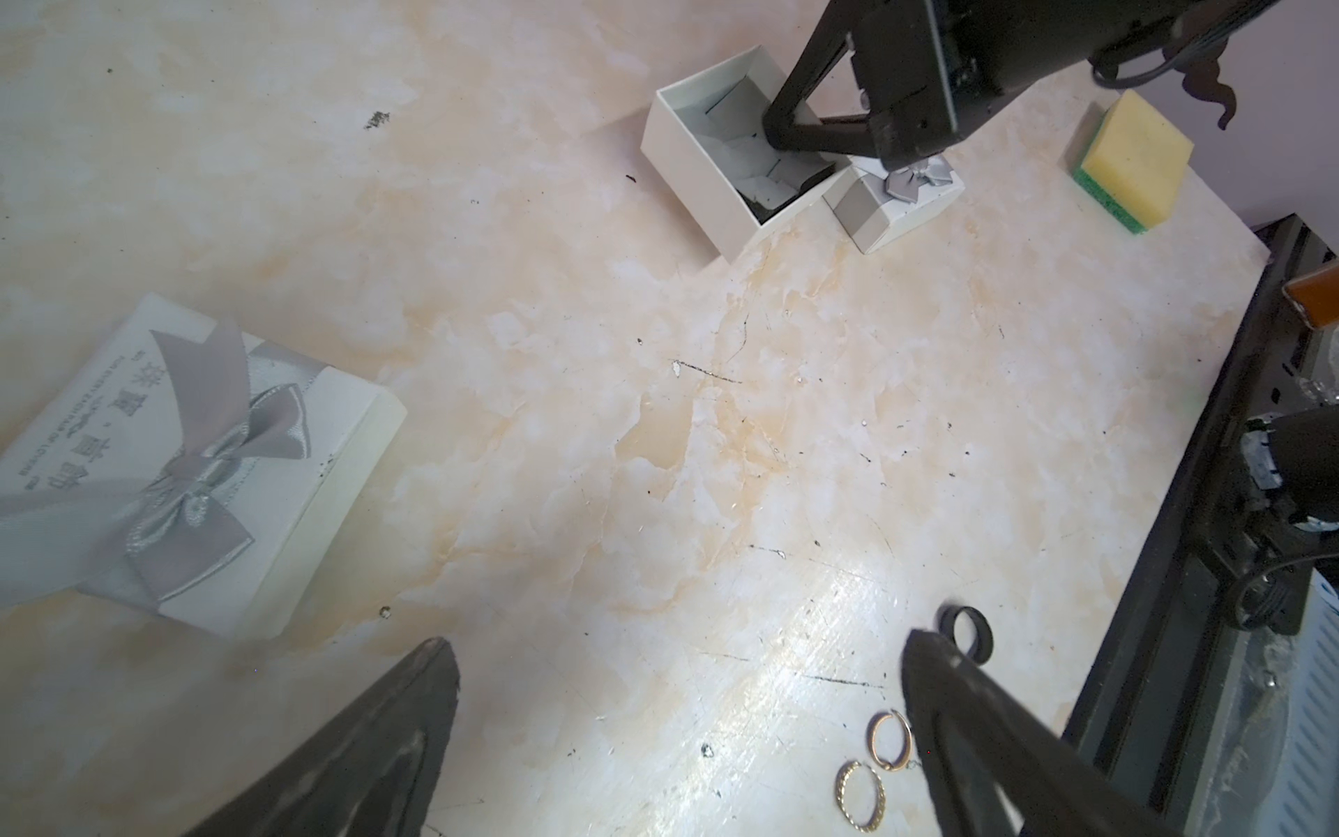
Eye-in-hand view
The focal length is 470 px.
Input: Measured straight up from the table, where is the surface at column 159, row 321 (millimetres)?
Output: 38 mm
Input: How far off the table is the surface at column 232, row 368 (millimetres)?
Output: 40 mm
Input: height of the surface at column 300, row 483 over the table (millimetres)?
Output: 38 mm
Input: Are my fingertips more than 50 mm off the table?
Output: yep
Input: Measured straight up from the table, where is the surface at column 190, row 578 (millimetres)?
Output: 40 mm
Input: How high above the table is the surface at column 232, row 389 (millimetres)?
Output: 41 mm
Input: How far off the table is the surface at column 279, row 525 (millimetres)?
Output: 37 mm
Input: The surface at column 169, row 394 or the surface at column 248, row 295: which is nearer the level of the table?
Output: the surface at column 248, row 295
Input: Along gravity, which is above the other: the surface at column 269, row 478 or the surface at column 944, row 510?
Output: the surface at column 269, row 478
